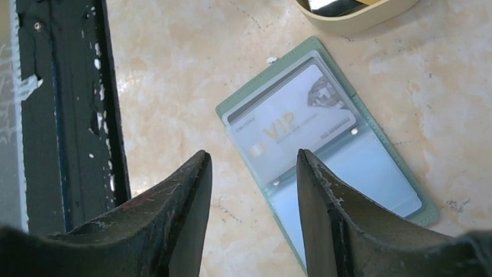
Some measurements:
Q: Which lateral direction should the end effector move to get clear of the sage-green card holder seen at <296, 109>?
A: left
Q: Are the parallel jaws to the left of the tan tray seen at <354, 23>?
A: yes
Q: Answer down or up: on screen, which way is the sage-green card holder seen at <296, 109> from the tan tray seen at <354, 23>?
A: down
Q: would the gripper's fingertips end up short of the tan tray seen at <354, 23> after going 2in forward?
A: yes
